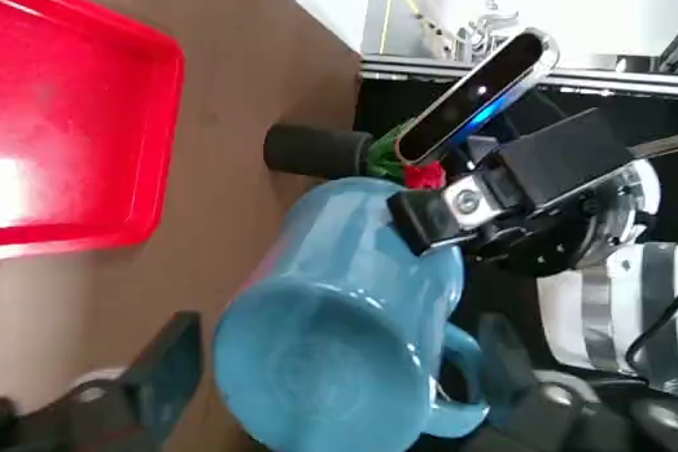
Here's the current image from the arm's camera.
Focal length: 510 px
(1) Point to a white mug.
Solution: I can't spot any white mug.
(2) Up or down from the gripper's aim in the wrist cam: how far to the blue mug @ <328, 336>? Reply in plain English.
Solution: According to the wrist camera, the blue mug @ <328, 336> sits relative to the claw's center line at 1.2 cm down.
